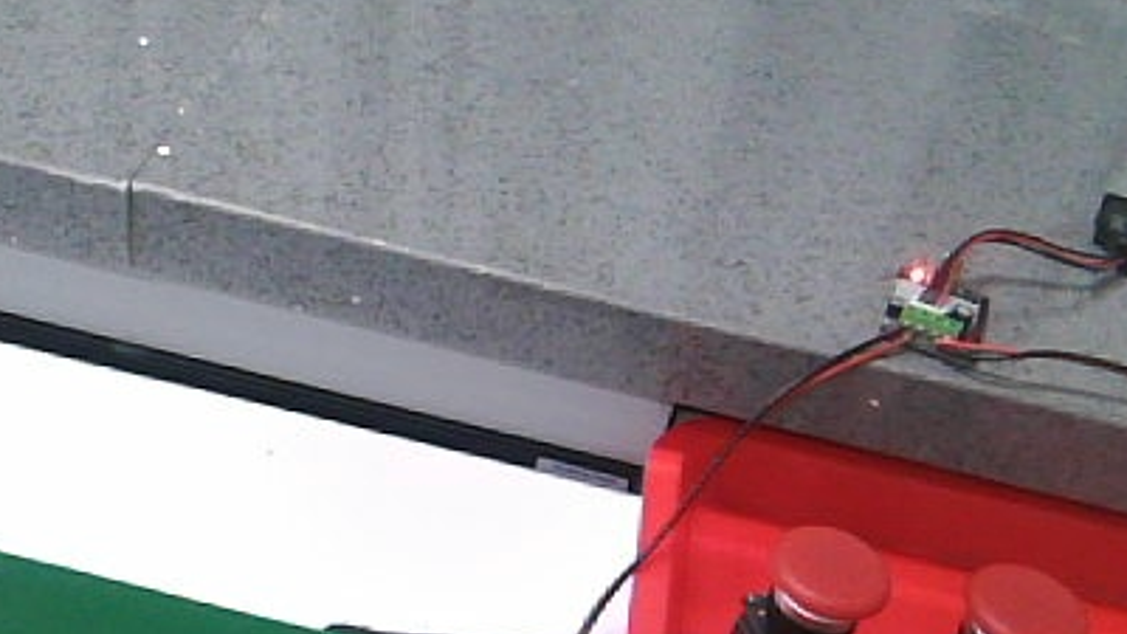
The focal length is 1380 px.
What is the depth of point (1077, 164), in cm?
63.5
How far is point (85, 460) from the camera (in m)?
0.539
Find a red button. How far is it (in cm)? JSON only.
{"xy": [829, 573], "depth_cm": 43.4}
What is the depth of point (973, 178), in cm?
61.1
